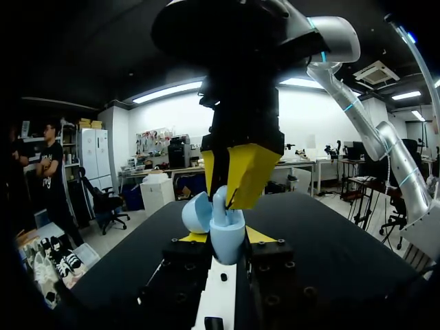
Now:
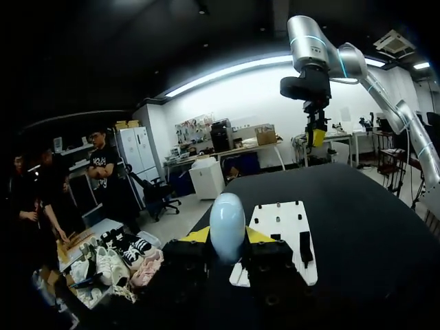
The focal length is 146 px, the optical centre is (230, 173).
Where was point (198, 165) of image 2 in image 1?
[149, 180]
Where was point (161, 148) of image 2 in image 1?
[119, 156]
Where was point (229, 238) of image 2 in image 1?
moved
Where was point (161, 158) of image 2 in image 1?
[116, 167]
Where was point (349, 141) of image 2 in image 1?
[312, 168]
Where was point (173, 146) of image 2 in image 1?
[131, 156]
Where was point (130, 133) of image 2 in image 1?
[91, 134]
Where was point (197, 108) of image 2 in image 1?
[160, 120]
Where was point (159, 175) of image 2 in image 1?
[112, 185]
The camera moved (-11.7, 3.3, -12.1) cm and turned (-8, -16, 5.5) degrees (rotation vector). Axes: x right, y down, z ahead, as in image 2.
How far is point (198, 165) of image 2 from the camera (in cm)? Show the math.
Match in image 1: (149, 180)
Lens distortion: too large to triangulate
Depth ≈ 244.8 cm
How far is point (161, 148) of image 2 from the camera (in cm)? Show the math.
Match in image 1: (119, 156)
Lens distortion: too large to triangulate
Depth ≈ 350.7 cm
